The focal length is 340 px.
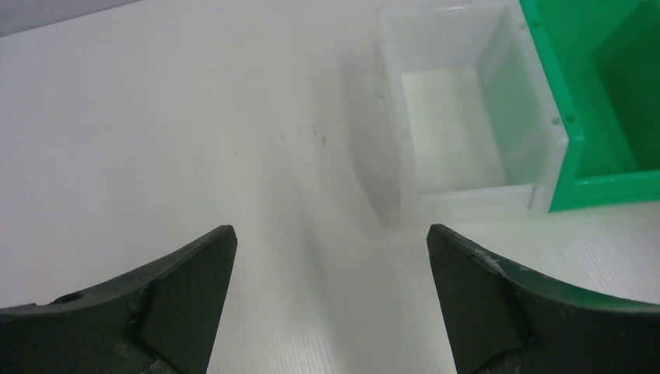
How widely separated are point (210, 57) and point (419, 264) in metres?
0.31

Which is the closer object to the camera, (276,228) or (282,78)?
(276,228)

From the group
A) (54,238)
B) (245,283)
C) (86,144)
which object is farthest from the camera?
(86,144)

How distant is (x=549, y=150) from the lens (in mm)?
244

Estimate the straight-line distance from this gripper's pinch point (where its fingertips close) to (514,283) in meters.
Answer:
0.08

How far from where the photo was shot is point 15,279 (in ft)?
0.98

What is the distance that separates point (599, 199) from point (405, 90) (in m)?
0.19

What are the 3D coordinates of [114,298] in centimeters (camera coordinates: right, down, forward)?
(-4.7, 2.3, 7.1)

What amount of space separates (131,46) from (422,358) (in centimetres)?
44.4

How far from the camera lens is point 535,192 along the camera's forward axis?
26.1cm

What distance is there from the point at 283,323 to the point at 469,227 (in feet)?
0.59

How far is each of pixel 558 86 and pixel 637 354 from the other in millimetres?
257

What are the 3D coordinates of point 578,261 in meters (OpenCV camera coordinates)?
(0.207, 0.062, 0.283)

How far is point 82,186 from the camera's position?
328mm

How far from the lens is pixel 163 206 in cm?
31.7

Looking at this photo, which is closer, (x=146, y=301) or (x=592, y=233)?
(x=146, y=301)

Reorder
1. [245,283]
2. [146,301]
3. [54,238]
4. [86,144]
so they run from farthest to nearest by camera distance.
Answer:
[86,144]
[54,238]
[245,283]
[146,301]

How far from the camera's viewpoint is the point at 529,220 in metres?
0.30

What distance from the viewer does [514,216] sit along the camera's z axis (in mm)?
298

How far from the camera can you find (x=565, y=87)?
0.821 feet

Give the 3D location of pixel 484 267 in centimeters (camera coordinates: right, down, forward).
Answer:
(4.1, 2.2, 9.3)

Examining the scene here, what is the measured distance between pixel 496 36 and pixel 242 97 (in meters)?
0.25

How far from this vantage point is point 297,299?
0.28 meters

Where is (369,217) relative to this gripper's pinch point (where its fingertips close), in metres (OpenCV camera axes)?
(0.033, 0.008, 0.155)

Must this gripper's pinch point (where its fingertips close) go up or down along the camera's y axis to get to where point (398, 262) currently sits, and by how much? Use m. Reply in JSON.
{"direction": "down", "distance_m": 0.045}

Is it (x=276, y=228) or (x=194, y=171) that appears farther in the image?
(x=194, y=171)

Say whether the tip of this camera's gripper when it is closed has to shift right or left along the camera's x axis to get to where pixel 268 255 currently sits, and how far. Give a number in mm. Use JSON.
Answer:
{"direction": "left", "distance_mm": 58}
